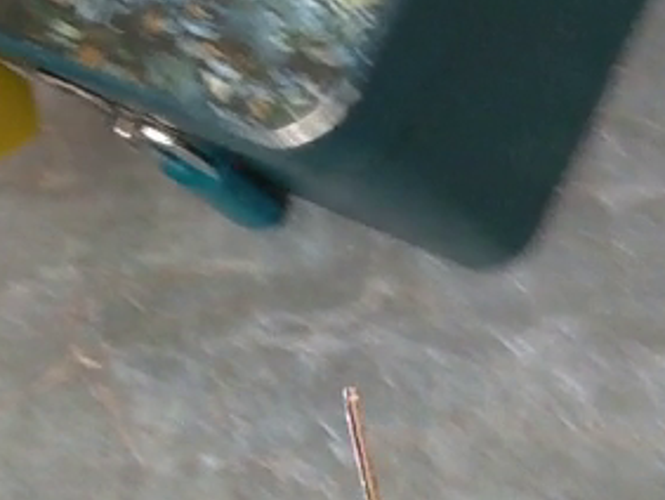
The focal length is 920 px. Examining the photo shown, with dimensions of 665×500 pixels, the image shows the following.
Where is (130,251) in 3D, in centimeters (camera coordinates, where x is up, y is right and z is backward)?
(-0.1, -5.9, -27.9)

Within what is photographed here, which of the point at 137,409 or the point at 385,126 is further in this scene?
the point at 137,409

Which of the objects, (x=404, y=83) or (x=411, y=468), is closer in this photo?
(x=404, y=83)

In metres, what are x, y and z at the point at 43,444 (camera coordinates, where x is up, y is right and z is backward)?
(-0.057, -0.084, -0.274)

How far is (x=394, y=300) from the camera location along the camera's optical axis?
216 mm

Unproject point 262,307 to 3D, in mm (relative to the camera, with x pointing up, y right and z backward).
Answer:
(-15, -18, -240)

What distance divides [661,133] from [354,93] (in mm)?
80

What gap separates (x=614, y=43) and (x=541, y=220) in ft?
0.135

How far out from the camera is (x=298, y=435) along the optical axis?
22.0cm

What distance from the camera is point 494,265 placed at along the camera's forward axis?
20.0 cm

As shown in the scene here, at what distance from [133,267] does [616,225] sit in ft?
0.480

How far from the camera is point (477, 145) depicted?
6.75 inches

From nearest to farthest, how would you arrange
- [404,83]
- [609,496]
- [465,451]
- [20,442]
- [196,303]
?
1. [404,83]
2. [609,496]
3. [465,451]
4. [196,303]
5. [20,442]

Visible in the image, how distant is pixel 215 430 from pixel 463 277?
0.253 feet

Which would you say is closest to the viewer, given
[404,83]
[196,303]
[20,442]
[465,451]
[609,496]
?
[404,83]

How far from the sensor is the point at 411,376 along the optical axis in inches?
8.14

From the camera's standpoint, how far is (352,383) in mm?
215

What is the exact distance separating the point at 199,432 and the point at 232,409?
1.2 cm

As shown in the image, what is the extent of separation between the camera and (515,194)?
0.614 feet

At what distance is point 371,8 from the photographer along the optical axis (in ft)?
0.476

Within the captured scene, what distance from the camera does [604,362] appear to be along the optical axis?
18.1 centimetres

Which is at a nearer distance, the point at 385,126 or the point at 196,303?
the point at 385,126

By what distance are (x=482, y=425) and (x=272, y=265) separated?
0.077 meters
